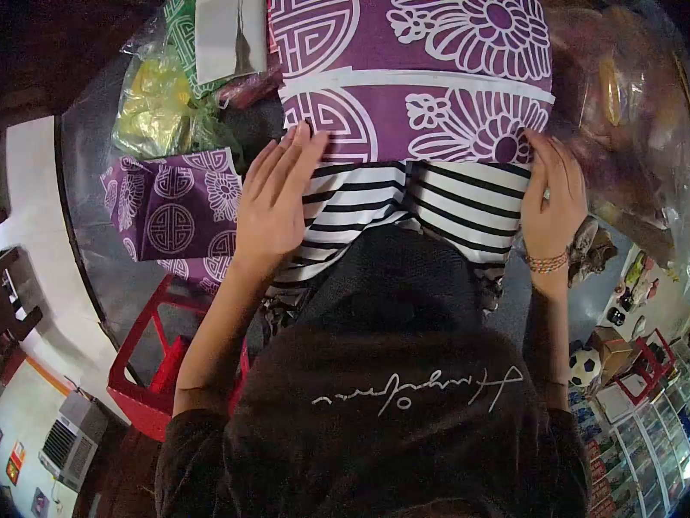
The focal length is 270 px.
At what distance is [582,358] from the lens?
836 millimetres

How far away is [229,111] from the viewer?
0.541m

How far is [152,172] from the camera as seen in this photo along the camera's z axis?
550 millimetres

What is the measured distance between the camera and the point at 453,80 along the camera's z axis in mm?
158

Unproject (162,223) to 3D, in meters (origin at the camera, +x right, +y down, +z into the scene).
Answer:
(-0.472, -0.095, 0.566)

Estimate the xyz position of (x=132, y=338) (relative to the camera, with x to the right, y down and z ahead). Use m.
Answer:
(-0.583, 0.212, 0.529)

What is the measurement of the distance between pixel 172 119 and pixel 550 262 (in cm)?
78.1

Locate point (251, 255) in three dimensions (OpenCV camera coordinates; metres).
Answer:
(-0.093, -0.004, 0.254)

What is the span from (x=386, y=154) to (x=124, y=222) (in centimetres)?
72.1

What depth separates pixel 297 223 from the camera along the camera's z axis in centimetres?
25.3

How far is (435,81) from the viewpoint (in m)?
0.162

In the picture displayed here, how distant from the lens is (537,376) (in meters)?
0.244

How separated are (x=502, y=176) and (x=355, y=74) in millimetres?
179

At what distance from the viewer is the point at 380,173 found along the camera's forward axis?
0.856ft

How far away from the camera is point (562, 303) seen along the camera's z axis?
0.793 ft
